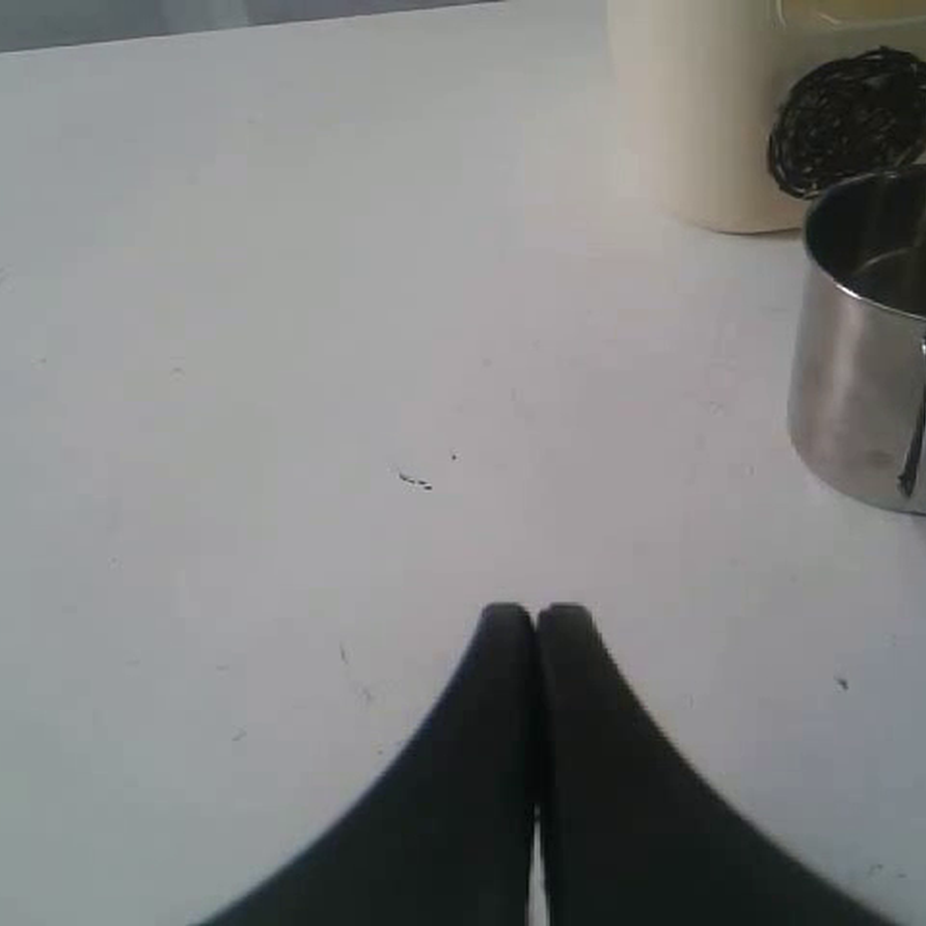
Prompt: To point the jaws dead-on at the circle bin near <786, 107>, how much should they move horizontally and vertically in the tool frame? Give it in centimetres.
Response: 10.2 centimetres right and 5.5 centimetres up.

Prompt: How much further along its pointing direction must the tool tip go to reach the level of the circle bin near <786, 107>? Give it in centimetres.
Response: 29.2 centimetres.

